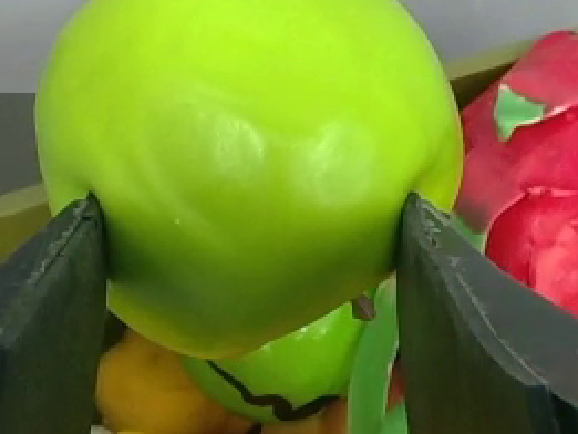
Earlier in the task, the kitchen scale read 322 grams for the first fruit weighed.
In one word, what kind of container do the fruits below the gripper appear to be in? Box
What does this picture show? A gripper with two dark fingers holds a shiny green fruit above other colourful fruits, including a pink dragon fruit.
nearer the camera? the point at x=300, y=415 or the point at x=242, y=32 point at x=242, y=32
How far away does the point at x=337, y=207 sit from the point where this was shot, in meters? Round it. Just the number. 0.13
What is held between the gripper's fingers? A shiny green apple-like fruit
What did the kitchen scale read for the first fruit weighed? The scale read 322 grams.
depth check: the pink dragon fruit at pixel x=574, y=167 beyond the green apple at pixel x=244, y=133? yes
